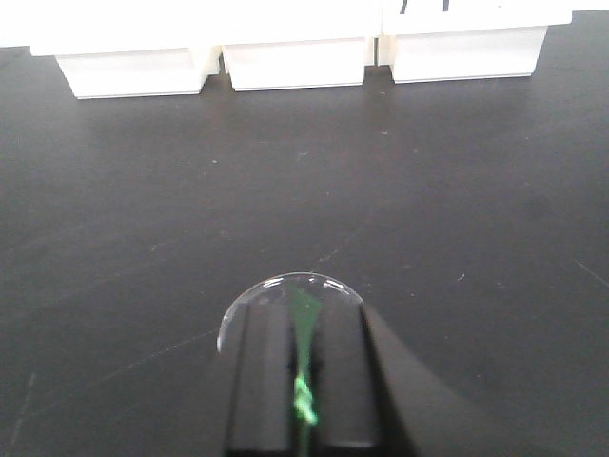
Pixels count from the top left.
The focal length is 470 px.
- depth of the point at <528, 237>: 26.7 cm
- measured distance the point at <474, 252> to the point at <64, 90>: 45.1 cm
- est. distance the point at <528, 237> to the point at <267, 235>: 15.0 cm
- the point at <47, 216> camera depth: 31.9 cm
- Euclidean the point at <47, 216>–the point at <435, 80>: 35.1 cm
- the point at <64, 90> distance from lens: 50.3 cm
